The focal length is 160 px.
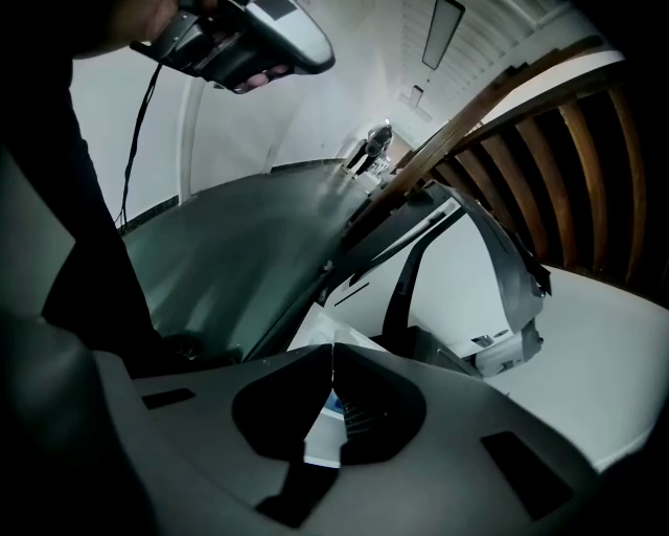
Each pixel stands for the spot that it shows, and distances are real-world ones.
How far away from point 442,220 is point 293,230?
4.306ft

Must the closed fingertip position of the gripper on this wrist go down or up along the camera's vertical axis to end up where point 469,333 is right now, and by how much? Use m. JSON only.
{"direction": "down", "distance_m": 0.140}

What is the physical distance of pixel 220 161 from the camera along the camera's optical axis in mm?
1076

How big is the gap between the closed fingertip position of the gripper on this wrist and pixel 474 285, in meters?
0.42

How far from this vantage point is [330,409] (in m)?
0.14

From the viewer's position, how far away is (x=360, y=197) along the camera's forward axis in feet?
9.96

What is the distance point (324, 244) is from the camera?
1640 millimetres

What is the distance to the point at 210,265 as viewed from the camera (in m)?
0.90

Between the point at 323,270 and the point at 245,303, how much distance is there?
63.5 centimetres

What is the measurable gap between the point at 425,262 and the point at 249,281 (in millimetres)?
1038

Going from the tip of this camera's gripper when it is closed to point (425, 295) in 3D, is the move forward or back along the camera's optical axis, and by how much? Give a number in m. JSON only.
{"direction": "forward", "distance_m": 0.313}

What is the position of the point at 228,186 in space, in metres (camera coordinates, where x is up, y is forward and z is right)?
(0.812, 1.325, -1.057)

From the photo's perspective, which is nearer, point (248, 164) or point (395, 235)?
point (395, 235)

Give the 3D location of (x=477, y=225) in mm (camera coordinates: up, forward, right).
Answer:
(114, 337, 399)

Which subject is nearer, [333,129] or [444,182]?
[444,182]

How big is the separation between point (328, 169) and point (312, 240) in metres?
2.37

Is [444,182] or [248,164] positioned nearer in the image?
[444,182]

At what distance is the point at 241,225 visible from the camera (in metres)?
1.20

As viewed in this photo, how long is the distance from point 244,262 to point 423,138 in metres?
4.85

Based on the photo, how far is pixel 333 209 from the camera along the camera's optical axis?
216.0 centimetres

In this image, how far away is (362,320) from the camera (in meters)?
0.57

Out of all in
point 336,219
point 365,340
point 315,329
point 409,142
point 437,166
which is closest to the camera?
point 315,329

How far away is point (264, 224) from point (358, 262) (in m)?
1.00

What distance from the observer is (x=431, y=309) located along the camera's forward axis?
0.40 metres

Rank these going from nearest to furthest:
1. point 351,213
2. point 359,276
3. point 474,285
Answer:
point 474,285
point 359,276
point 351,213

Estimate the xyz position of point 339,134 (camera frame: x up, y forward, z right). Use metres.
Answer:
(2.517, 2.475, 0.123)

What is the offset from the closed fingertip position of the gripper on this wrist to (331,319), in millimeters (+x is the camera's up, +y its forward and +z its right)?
(-15, 91, 6)
